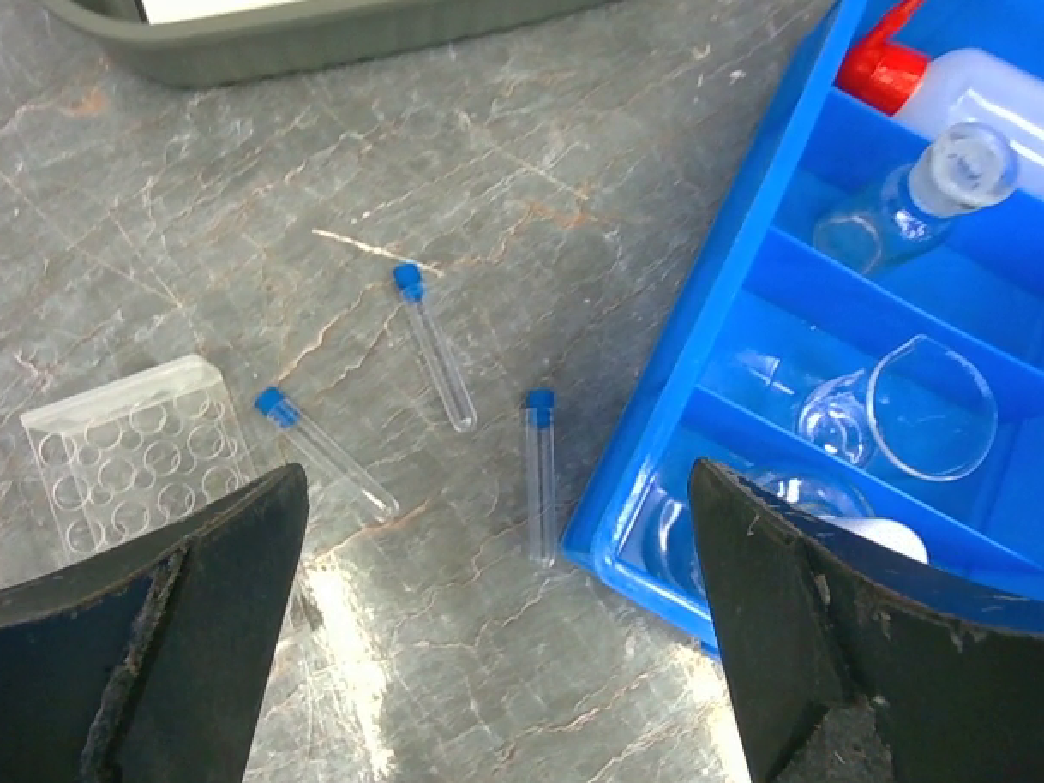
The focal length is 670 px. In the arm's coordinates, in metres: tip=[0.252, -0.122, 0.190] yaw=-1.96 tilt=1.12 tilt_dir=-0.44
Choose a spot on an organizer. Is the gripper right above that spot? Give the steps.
Organizer: at (767, 307)
Where the gripper would land: (468, 521)
Offset right in the picture ≈ 0.155 m
Offset up in the picture ≈ 0.110 m
Picture right, in the arm's axes = (cos(yaw), sin(yaw)) = (cos(-1.96), sin(-1.96)) = (-0.379, -0.925)
Picture up, in the arm's axes = (-sin(yaw), cos(yaw)) = (0.925, -0.379)
Move = offset right × picture right + offset up × picture up = 0.155 × (-0.379, -0.925) + 0.110 × (0.925, -0.379) = (0.043, -0.185) m
Goal = tip + move = (0.252, -0.122) + (0.043, -0.185) = (0.295, -0.307) m
Length of the move = √(0.043² + (-0.185)²) = 0.190 m
Lined up (within 0.02 m)? 0.190 ≥ 0.02, so no
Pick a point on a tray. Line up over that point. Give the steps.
Tray: at (136, 453)
Where the gripper would land: (468, 521)
Offset right in the picture ≈ -0.153 m
Offset up in the picture ≈ 0.030 m
Picture right, in the arm's axes = (cos(yaw), sin(yaw)) = (cos(-1.96), sin(-1.96)) = (-0.379, -0.925)
Picture up, in the arm's axes = (-sin(yaw), cos(yaw)) = (0.925, -0.379)
Move = offset right × picture right + offset up × picture up = -0.153 × (-0.379, -0.925) + 0.030 × (0.925, -0.379) = (0.086, 0.130) m
Goal = tip + move = (0.252, -0.122) + (0.086, 0.130) = (0.338, 0.008) m
Length of the move = √(0.086² + 0.130²) = 0.156 m
Lined up before moving (within 0.02 m)? 0.156 ≥ 0.02, so no
